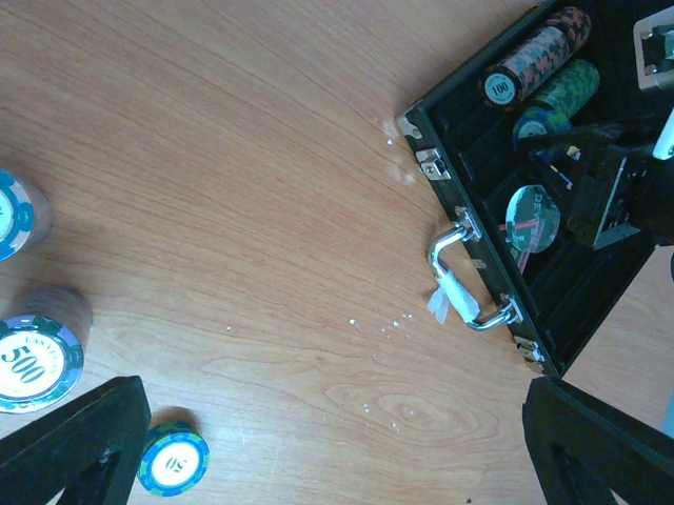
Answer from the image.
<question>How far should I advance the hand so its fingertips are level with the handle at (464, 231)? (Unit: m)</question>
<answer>0.233 metres</answer>
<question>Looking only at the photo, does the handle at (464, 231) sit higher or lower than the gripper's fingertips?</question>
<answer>higher</answer>
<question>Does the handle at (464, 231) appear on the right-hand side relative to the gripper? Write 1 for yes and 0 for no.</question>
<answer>1</answer>
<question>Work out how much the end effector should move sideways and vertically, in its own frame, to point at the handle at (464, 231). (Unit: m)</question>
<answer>right 0.102 metres; down 0.050 metres</answer>
